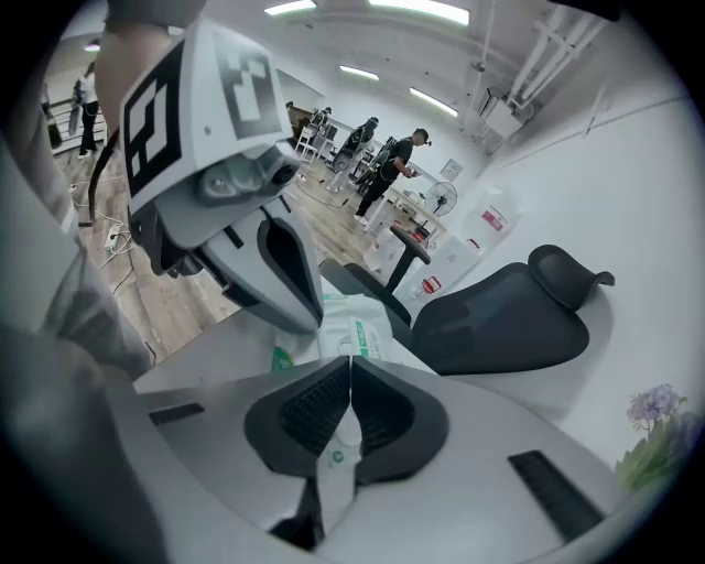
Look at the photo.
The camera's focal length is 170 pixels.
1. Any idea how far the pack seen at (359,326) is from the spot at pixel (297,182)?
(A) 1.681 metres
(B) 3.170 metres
B
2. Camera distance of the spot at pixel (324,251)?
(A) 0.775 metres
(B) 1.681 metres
B
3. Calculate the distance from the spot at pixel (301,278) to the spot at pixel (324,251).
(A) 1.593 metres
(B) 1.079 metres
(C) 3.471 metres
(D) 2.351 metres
A
